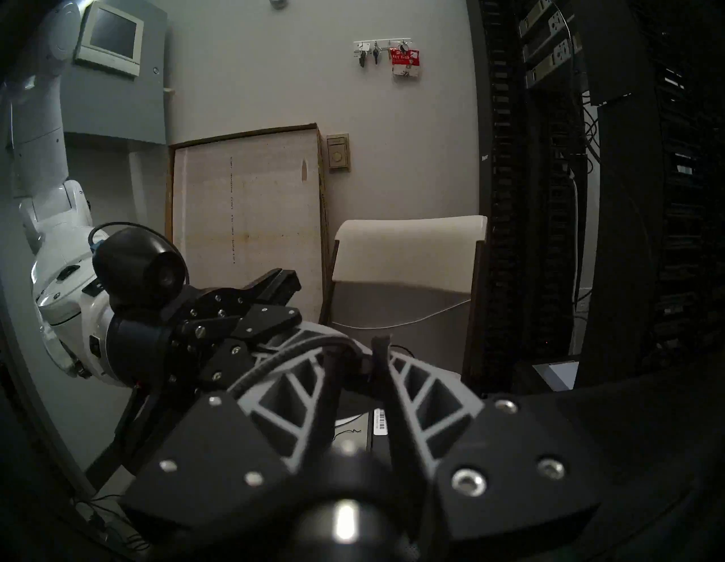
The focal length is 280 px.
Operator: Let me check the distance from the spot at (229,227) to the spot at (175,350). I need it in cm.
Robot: About 98.2 cm.
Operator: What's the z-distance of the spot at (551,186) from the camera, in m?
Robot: About 0.866 m.
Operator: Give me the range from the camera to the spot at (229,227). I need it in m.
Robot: About 0.992 m.
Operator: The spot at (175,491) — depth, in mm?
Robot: About 45 mm.
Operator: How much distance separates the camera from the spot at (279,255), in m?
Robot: About 0.989 m.
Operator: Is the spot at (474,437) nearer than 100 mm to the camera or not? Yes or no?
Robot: Yes.
